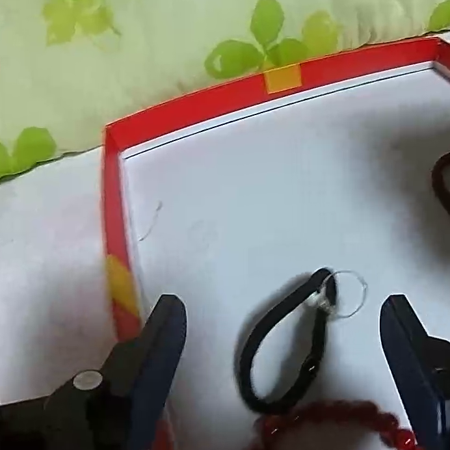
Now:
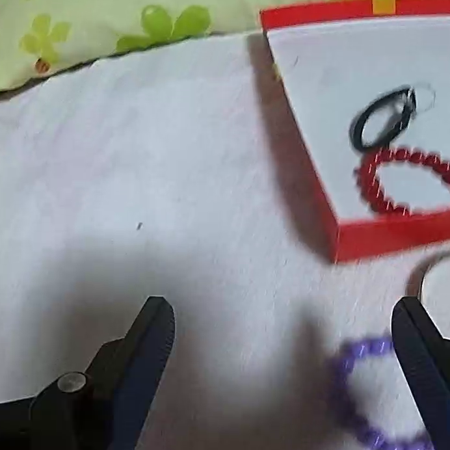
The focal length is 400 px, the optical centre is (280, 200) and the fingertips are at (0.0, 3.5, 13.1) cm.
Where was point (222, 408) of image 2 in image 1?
out of view
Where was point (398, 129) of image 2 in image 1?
[309, 371]
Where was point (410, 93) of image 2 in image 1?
[327, 284]
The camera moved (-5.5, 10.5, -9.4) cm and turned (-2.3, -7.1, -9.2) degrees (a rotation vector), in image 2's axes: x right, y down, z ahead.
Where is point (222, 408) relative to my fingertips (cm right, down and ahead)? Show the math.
In image 1: out of view, so can't triangulate
Depth by eye ~ 15.6 cm
Right of the camera ~ -2.5 cm
Down from the camera ~ 9.1 cm
Offset = (right, down, depth) - fingertips = (-2.5, 9.1, 15.6) - (0.0, 3.5, 13.1) = (-2.5, 5.6, 2.5) cm
Between the fingers? no
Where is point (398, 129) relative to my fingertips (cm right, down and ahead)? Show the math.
In image 1: (309, 371)
Lens distortion: significant, but it mostly cancels in the depth
Corrected for the turn = (309, 371) rotated by (2.3, 7.1, 9.2) degrees = (332, 361)
Parallax in y = 361 - 129 = 232 px
Pixels from centre = 361 - 200 = 161 px
Depth = (focal length * move down - pixels from centre * move ahead) / parallax = (400 * 10.5 - 161 * (-9.4)) / 232 = (4200 - (-1513.4)) / 232 = 5713.4 / 232 = 24.6 cm
Right of the camera ~ 7.6 cm
Down from the camera ~ -4.6 cm
Offset = (right, down, depth) - fingertips = (7.6, -4.6, 24.6) - (0.0, 3.5, 13.1) = (7.6, -8.1, 11.5) cm
Between the fingers? no
